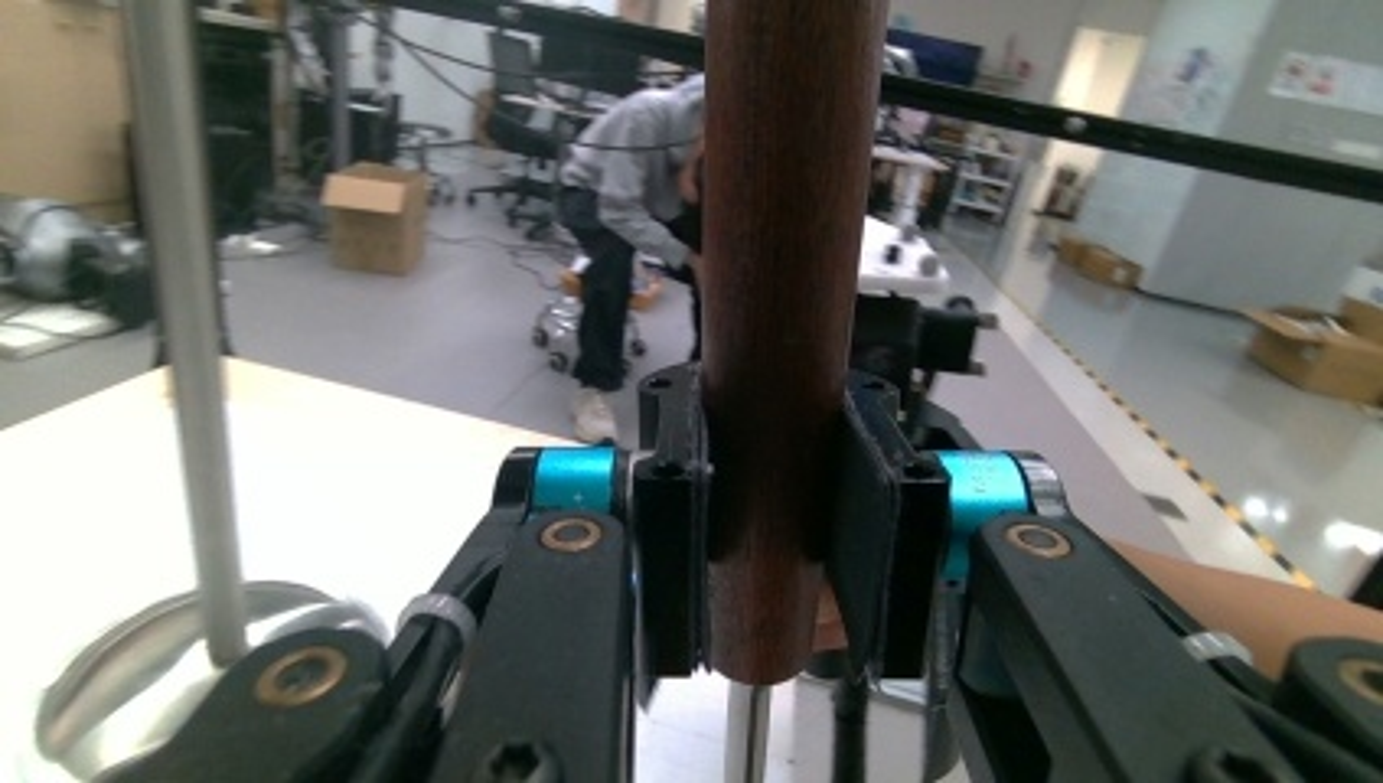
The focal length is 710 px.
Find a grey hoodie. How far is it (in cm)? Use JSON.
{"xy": [653, 119], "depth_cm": 181.0}
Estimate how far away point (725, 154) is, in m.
0.08
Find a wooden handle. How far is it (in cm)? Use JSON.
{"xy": [794, 53], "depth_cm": 7.5}
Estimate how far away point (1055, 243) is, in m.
4.95
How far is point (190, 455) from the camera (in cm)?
29.2
